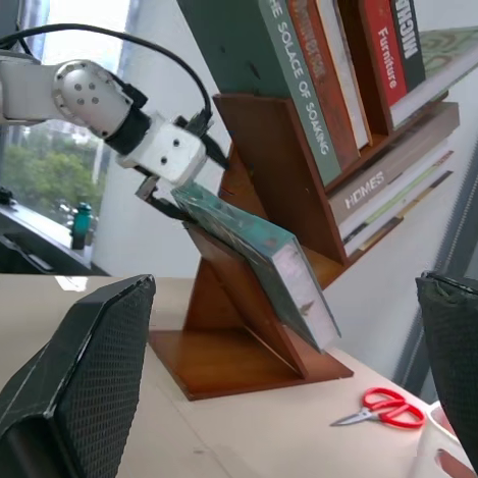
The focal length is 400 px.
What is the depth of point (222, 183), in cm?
54.1
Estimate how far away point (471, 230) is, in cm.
81.9
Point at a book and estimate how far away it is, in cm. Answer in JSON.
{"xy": [272, 252], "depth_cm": 37.9}
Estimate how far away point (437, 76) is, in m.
0.483
